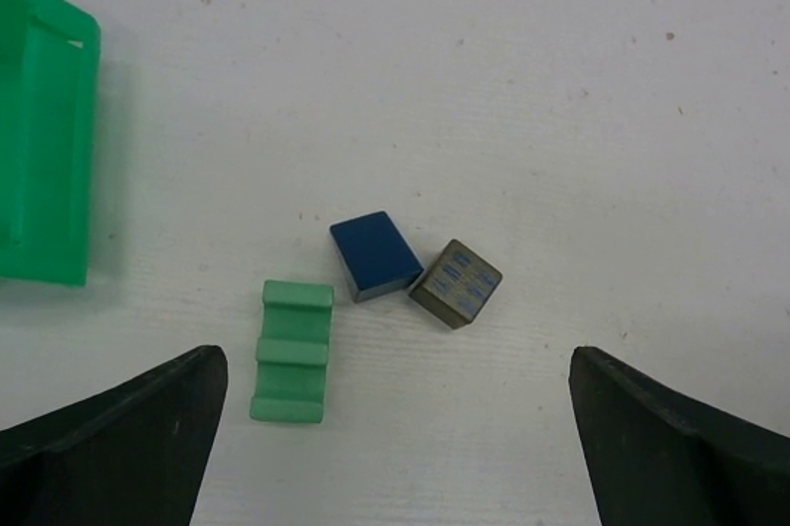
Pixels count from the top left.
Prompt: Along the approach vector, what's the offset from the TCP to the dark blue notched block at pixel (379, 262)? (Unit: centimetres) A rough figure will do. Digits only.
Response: 10

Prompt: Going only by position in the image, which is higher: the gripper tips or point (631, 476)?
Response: the gripper tips

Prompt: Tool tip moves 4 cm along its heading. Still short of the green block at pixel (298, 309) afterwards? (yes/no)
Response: yes

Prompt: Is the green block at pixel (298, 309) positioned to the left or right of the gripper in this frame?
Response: left

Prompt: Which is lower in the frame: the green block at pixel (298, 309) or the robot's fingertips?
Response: the robot's fingertips

